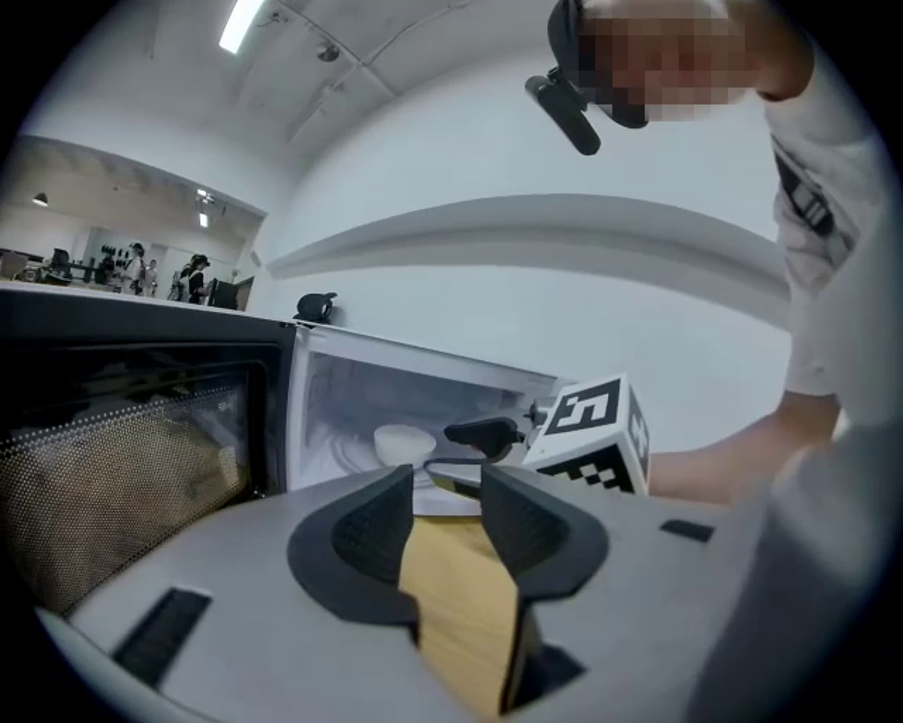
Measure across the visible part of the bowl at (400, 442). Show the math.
Physical span ≈ 9.5 cm
Edges: (375, 443), (434, 449)
Span in pixels = √((434 - 375)² + (449 - 443)²) = 59 px
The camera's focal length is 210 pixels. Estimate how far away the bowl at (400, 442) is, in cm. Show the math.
Depth = focal length · physical span / span in pixels = 210 · 9.5 / 59 = 33.8 cm
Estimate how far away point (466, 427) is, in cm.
24.7
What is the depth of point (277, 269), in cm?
212.9
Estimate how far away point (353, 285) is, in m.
1.150
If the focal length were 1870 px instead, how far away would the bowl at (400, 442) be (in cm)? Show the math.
Depth = focal length · physical span / span in pixels = 1870 · 9.5 / 59 = 301.1 cm
